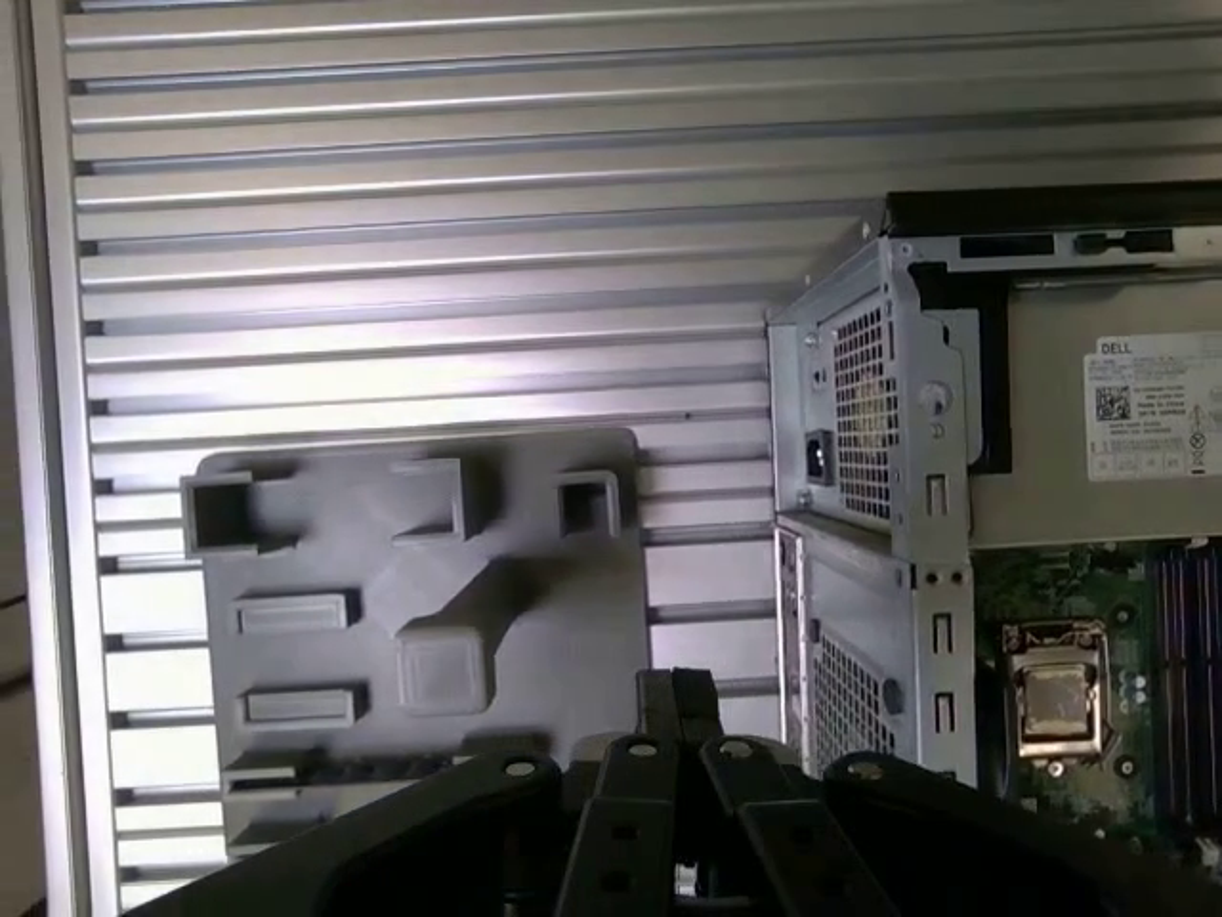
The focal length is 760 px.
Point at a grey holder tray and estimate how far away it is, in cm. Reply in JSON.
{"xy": [461, 558], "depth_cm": 37.0}
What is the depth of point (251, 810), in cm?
36.9
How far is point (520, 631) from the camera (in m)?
0.371
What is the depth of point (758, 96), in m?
0.369
